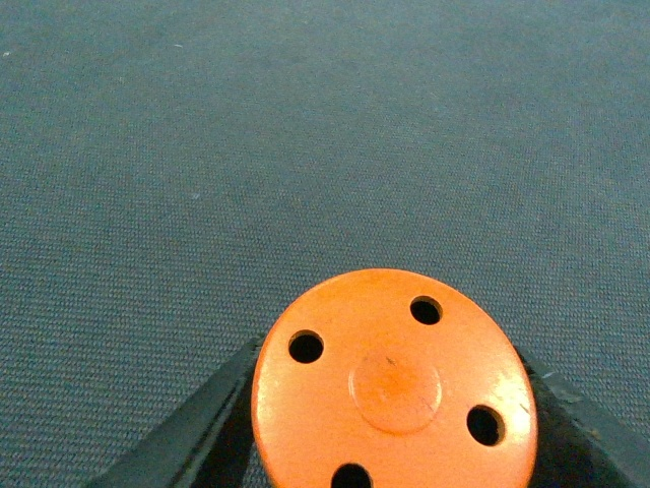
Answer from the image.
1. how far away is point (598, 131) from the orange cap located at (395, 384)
23.7 cm
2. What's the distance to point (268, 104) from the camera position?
22.8 cm
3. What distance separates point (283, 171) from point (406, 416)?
14.5 cm
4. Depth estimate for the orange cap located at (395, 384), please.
7.2 cm
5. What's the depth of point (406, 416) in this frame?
6.9 cm
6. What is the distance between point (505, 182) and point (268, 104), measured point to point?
13.4 cm
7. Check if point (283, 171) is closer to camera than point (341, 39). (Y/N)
Y
